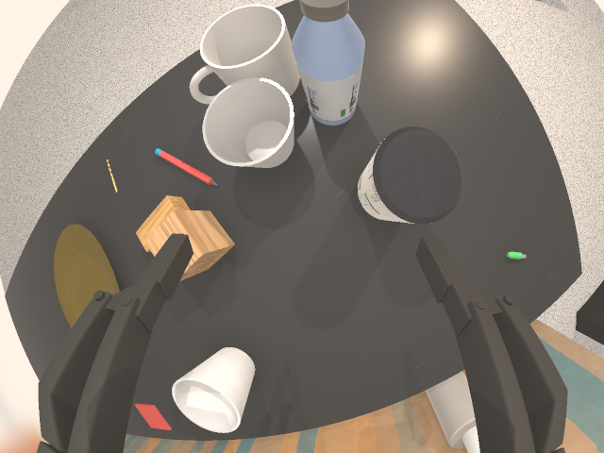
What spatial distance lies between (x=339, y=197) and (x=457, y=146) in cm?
16.2

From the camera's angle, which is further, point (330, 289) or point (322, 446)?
point (322, 446)

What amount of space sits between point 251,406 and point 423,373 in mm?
254

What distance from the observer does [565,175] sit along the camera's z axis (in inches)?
29.72

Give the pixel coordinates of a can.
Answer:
[411, 177]

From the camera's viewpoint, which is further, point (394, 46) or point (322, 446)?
point (322, 446)

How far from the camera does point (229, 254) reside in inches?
11.47

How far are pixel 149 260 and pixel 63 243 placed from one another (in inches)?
9.90

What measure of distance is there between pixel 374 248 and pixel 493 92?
0.28 meters

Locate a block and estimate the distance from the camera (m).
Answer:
(200, 237), 0.230 m

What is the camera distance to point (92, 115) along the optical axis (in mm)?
1119

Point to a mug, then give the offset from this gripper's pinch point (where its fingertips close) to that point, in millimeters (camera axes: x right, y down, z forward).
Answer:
(244, 44), offset (-71, -231, 134)

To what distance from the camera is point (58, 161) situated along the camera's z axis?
1194 millimetres

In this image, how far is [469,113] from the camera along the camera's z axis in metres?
0.24

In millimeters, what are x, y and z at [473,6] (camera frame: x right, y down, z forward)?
(993, -1278, 765)

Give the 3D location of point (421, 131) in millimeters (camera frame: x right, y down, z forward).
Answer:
(78, -62, 141)

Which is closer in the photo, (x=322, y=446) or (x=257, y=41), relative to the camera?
(x=257, y=41)

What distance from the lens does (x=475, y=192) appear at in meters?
0.25

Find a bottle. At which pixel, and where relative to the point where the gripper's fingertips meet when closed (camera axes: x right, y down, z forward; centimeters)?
(328, 59), offset (1.7, -12.3, 3.6)

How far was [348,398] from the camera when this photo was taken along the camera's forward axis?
11.03 inches

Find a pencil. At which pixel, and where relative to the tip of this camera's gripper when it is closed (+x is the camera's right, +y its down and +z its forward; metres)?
(185,167), offset (-0.150, -0.084, 0.179)

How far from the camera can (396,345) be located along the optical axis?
0.27m

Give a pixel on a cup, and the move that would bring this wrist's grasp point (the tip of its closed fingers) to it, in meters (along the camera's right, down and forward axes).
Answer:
(250, 124), offset (-0.061, -0.128, 0.161)
